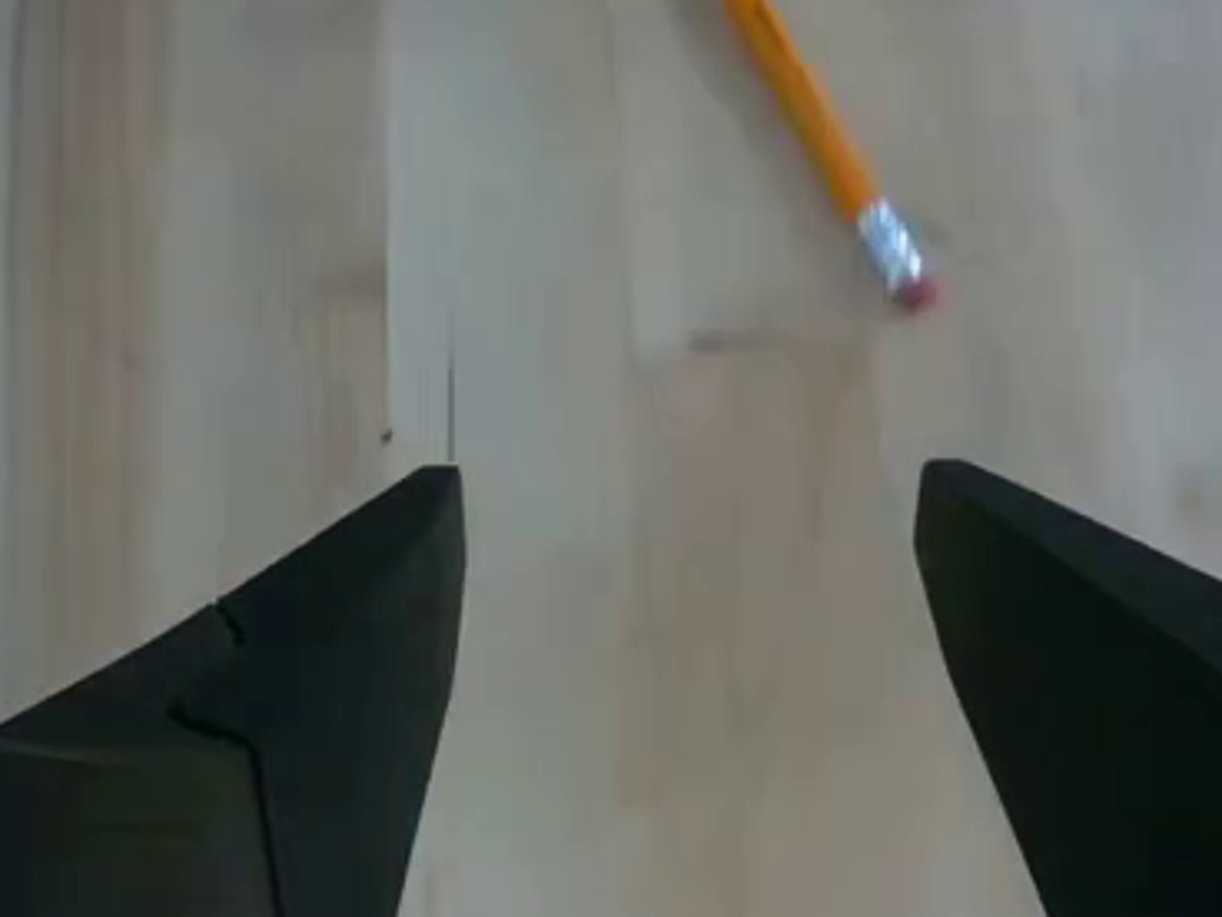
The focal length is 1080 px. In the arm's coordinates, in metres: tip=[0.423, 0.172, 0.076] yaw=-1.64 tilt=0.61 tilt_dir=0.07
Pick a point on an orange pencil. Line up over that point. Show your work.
Orange pencil: pixel (851, 187)
Spot straight below the gripper: (717, 558)
Offset right in the image: about 0.027 m
Offset up in the image: about 0.068 m
Image right, in the arm's axes = (cos(yaw), sin(yaw)) = (cos(-1.64), sin(-1.64)) = (-0.069, -0.998)
Image up, in the arm's axes = (-sin(yaw), cos(yaw)) = (0.998, -0.069)
Move = offset right * image right + offset up * image up = 0.027 * (-0.069, -0.998) + 0.068 * (0.998, -0.069) = (0.066, -0.032) m
Target = tip + move = (0.423, 0.172) + (0.066, -0.032) = (0.489, 0.140) m
Length of the move = sqrt(0.066^2 + (-0.032)^2) = 0.073 m
Lined up to begin with (within 0.02 m)? 0.073 >= 0.02, so no
